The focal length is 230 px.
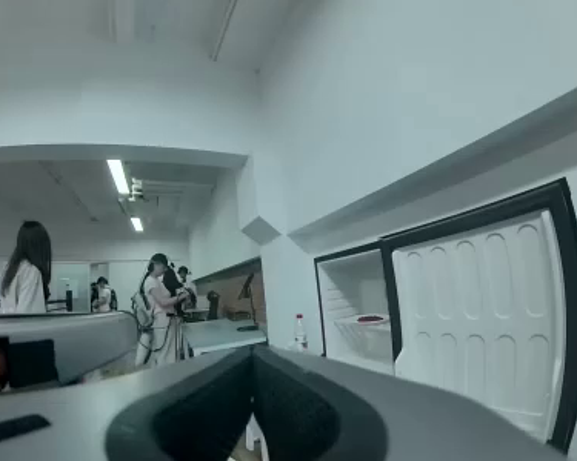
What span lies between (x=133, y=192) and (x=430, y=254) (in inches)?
154.75

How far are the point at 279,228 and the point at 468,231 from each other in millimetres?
1234

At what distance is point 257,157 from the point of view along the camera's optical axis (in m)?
1.64

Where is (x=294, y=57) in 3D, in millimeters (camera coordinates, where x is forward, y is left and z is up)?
(1429, -75, 1210)

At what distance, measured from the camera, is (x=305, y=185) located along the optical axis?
4.501ft

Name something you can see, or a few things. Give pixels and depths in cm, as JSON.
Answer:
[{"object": "plate", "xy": [371, 320], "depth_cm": 75.0}]

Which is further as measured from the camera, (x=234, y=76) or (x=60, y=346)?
(x=234, y=76)

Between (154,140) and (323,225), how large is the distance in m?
1.25

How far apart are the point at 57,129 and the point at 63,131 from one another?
0.05 metres

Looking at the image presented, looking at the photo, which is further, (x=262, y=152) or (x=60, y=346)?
(x=262, y=152)

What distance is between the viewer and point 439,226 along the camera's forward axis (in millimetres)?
443

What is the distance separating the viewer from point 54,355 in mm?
61

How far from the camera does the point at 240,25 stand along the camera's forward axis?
1.49 m

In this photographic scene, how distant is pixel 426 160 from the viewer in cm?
74.0

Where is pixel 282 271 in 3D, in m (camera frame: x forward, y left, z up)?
(1.577, 0.040, -0.279)

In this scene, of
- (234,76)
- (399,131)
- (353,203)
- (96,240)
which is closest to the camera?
(399,131)

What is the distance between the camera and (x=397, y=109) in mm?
823

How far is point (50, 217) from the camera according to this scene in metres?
4.17
